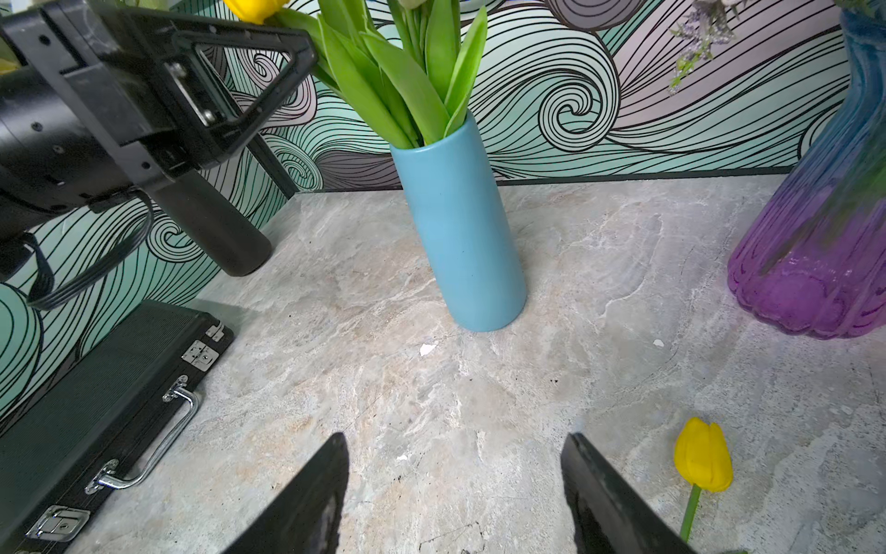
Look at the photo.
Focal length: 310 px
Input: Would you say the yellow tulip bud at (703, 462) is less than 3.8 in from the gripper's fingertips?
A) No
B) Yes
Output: A
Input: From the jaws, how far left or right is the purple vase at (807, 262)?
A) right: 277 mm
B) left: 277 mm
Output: A
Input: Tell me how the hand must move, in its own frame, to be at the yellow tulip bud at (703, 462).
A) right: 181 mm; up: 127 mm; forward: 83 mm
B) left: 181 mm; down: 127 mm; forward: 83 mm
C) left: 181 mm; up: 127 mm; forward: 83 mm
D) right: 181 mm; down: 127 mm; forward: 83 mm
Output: D
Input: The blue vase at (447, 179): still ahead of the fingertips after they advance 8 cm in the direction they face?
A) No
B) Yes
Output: B
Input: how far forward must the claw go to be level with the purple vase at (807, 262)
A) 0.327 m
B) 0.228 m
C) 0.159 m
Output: C
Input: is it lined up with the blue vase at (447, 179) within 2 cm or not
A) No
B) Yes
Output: A
